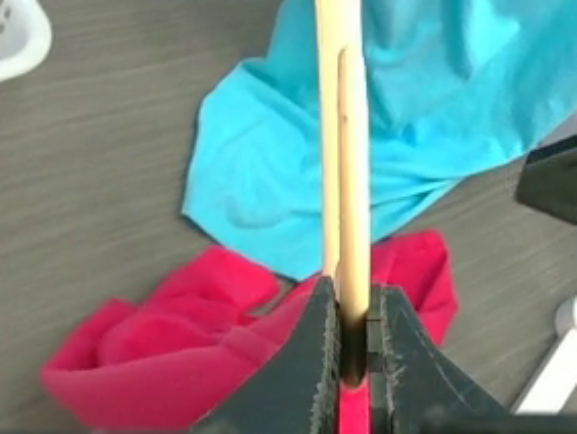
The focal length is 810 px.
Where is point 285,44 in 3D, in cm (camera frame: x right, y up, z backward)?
(-0.1, 14.3, -66.4)

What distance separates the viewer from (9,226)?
57.3 centimetres

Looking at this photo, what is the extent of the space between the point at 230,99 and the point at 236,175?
77 mm

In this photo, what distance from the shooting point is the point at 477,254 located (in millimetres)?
710

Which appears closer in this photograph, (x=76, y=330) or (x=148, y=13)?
(x=76, y=330)

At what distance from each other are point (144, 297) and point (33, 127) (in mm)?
156

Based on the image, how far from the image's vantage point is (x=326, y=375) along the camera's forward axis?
102 mm

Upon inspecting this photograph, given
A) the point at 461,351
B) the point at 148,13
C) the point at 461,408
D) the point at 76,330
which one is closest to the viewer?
the point at 461,408

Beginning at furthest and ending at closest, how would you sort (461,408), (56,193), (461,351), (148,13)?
(148,13)
(461,351)
(56,193)
(461,408)

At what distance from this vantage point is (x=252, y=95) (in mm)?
697

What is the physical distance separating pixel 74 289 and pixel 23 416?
0.299ft

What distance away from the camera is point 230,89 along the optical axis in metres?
0.695

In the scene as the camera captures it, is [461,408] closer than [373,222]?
Yes

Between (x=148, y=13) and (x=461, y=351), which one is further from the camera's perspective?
(x=148, y=13)

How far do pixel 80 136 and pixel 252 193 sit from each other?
137 millimetres

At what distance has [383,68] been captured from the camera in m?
0.646

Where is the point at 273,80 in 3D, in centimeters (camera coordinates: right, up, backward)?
(-1.2, 11.8, -70.2)

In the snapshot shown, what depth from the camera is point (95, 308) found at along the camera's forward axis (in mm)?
565

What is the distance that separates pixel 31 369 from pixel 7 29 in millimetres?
223

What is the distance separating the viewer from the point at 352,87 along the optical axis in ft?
0.444

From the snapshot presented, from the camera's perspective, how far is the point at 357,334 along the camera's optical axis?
124 millimetres

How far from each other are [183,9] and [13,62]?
0.813 feet

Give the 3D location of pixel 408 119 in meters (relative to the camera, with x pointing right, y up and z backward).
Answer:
(0.105, 0.084, -0.690)
